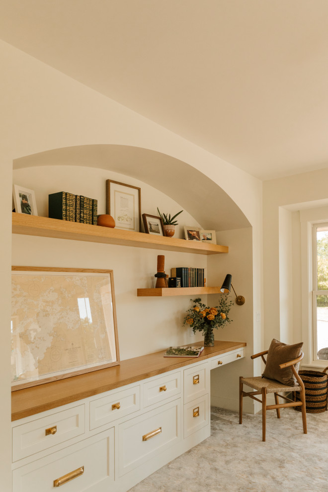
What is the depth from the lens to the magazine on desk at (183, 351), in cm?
342.8
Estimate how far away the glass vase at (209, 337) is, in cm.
391.2
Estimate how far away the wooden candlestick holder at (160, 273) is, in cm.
351.0
